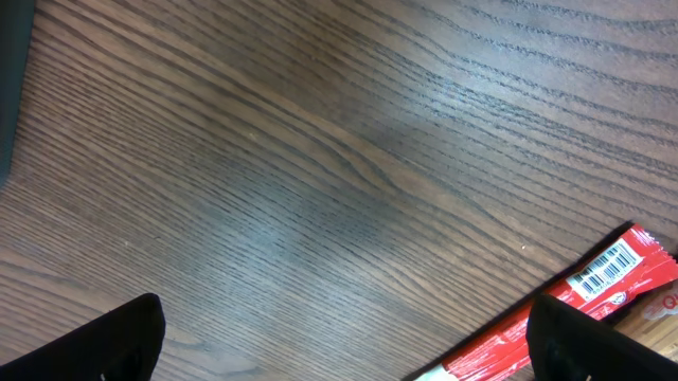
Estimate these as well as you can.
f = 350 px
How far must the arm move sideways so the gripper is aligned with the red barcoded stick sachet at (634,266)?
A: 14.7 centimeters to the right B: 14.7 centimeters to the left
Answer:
A: 14.7 centimeters to the right
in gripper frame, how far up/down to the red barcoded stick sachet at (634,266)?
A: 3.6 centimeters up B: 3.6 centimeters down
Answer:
B: 3.6 centimeters down
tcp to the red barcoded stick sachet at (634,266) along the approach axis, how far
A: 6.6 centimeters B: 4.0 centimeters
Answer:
A: 6.6 centimeters
